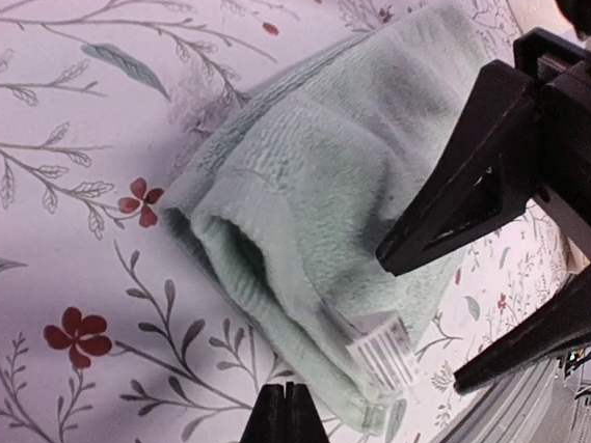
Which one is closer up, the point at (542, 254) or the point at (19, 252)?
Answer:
point at (19, 252)
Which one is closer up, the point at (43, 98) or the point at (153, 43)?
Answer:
point at (43, 98)
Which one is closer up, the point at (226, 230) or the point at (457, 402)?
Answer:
point at (226, 230)
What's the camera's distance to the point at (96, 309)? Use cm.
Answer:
9.1
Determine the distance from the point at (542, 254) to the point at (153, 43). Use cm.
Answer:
41.2
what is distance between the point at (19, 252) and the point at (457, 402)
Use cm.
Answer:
25.6
